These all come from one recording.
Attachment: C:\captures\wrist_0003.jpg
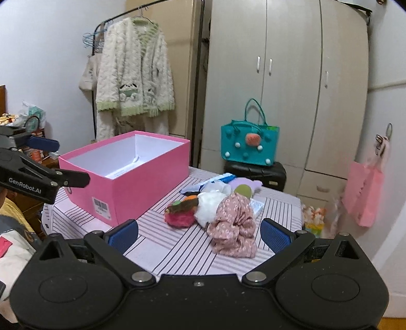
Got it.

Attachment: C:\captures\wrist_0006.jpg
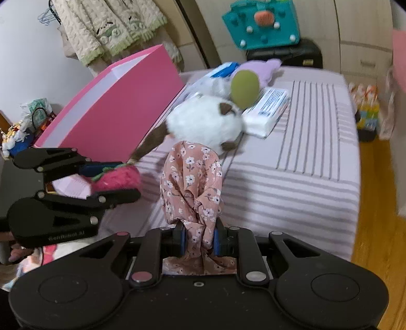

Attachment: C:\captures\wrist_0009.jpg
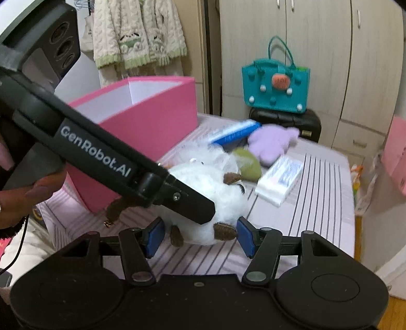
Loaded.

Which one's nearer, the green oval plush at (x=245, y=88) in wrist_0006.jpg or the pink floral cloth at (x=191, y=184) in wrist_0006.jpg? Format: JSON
{"estimate": "pink floral cloth"}

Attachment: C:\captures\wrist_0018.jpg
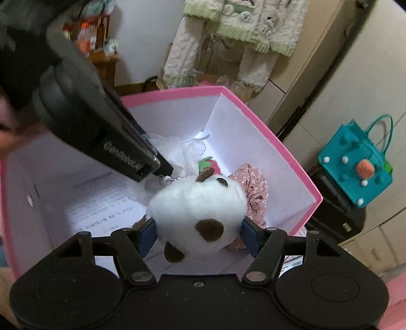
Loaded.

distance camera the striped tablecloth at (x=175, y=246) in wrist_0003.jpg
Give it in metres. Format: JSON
{"estimate_m": 0.301}

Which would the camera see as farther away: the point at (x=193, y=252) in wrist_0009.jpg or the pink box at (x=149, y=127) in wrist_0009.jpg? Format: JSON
{"estimate": "pink box at (x=149, y=127) in wrist_0009.jpg"}

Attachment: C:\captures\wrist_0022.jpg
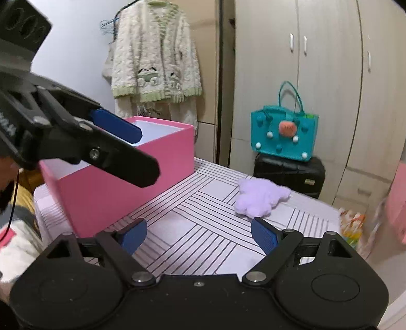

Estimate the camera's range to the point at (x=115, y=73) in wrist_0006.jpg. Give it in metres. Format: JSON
{"estimate_m": 0.429}

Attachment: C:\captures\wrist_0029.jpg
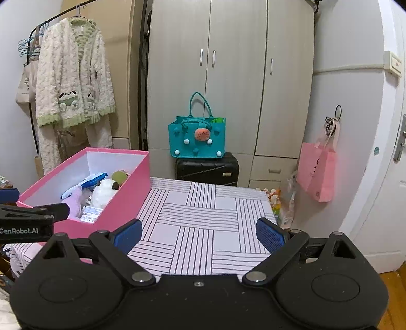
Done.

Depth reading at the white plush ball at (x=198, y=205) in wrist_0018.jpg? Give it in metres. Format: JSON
{"estimate_m": 0.122}

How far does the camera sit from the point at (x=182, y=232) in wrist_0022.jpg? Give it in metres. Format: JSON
{"estimate_m": 0.267}

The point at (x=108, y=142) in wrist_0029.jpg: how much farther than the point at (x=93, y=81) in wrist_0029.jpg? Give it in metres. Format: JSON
{"estimate_m": 0.288}

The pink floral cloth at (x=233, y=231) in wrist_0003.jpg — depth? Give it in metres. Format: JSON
{"estimate_m": 0.272}

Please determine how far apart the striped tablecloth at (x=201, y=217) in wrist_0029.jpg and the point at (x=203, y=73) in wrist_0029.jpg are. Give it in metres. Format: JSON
{"estimate_m": 0.884}

